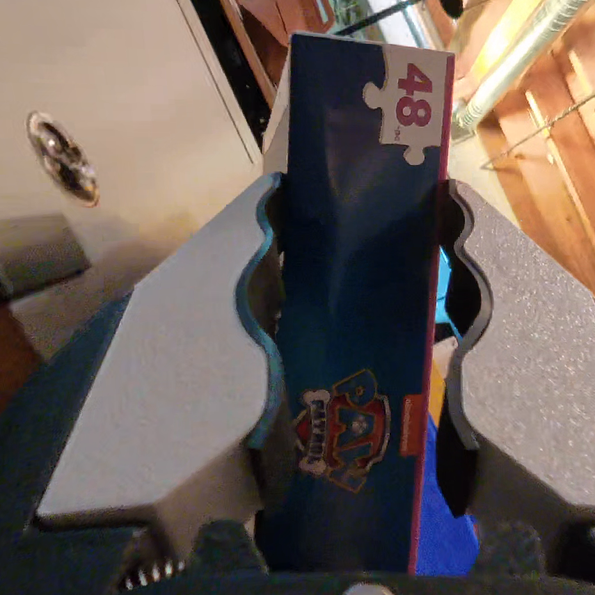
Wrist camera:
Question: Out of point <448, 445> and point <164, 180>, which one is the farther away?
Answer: Point <164, 180>

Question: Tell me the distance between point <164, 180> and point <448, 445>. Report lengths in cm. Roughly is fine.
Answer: 26 cm

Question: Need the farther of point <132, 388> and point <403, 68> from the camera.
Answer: Point <403, 68>

